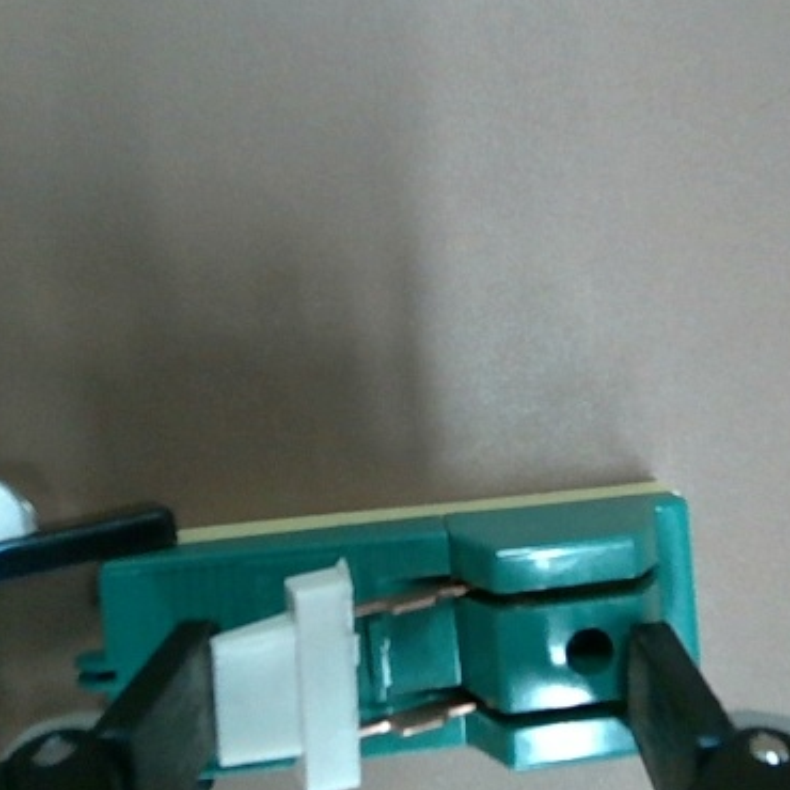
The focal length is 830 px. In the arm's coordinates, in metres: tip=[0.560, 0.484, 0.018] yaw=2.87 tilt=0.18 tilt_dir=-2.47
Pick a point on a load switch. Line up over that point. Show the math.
Load switch: pixel (558, 648)
Going straight down, the gripper lands at: (423, 662)
Offset right in the picture ≈ 0.024 m
Offset up in the picture ≈ 0.008 m
Picture right, in the arm's axes = (cos(yaw), sin(yaw)) = (cos(2.87), sin(2.87)) = (-0.963, 0.268)
Picture up, in the arm's axes = (-sin(yaw), cos(yaw)) = (-0.268, -0.963)
Move = offset right * picture right + offset up * picture up = 0.024 * (-0.963, 0.268) + 0.008 * (-0.268, -0.963) = (-0.025, -0.001) m
New position = tip + move = (0.560, 0.484) + (-0.025, -0.001) = (0.535, 0.483) m
Length of the move = sqrt((-0.025)^2 + (-0.001)^2) = 0.025 m
Already lined up (within 0.02 m)? 0.025 >= 0.02, so no
